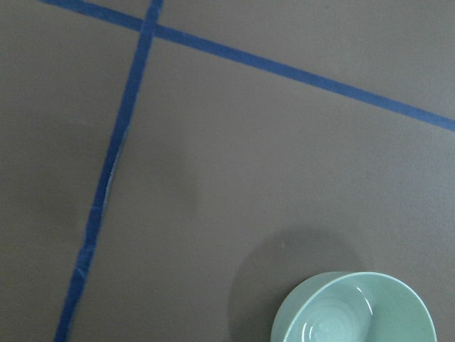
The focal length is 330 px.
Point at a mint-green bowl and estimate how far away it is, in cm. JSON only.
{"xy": [335, 306], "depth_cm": 25.4}
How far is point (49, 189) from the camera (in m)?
0.21
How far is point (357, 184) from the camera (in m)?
0.26
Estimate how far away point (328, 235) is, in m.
0.25
